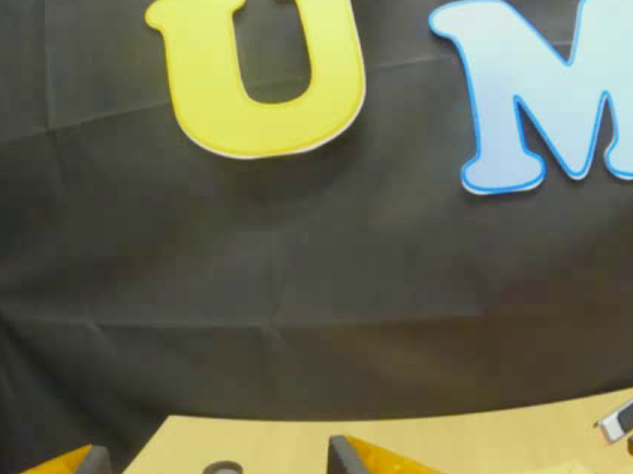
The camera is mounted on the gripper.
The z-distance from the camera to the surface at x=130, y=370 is 80 cm.
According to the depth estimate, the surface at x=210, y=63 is 76 cm from the camera.
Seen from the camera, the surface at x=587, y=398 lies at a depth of 69 cm.
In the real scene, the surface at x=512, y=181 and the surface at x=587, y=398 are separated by 44 cm, point to point.
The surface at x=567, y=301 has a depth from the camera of 68 cm.
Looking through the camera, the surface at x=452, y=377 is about 72 cm away.
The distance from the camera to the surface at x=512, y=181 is 68 cm.
